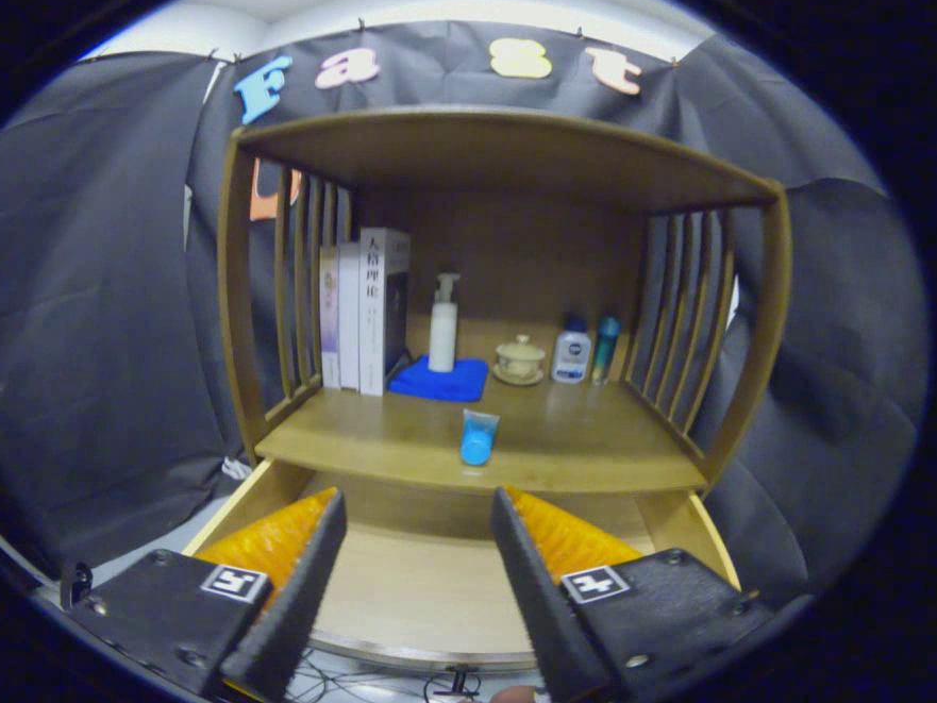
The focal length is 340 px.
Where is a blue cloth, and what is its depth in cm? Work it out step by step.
Position in the image: (452, 387)
Edge pixels: (395, 376), (485, 382)
Apparent size = √((485 - 395)² + (382 - 376)²) = 90 px
Real size ≈ 14.0 cm
Distance from the camera = focal length · real size / apparent size = 340 · 14.0 / 90 = 52.9 cm
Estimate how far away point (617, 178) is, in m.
0.32
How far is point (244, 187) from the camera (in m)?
0.26
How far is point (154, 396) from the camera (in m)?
0.83
